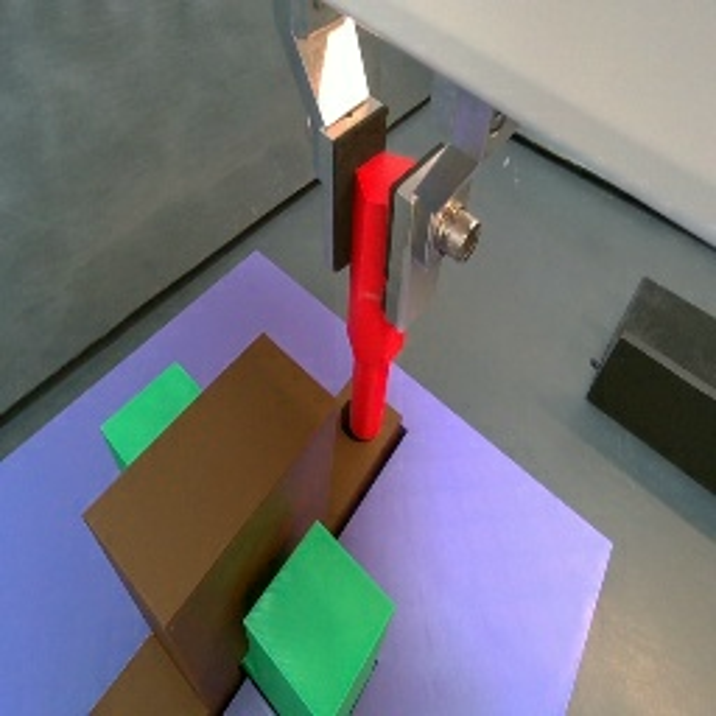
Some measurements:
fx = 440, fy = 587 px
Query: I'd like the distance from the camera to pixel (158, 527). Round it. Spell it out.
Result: ten centimetres
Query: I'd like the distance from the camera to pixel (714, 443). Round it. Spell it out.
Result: twenty-seven centimetres
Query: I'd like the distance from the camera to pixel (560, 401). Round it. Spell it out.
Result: thirty-one centimetres
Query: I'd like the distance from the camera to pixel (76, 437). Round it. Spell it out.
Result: twenty centimetres
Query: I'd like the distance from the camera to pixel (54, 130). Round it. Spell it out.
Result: twenty-eight centimetres
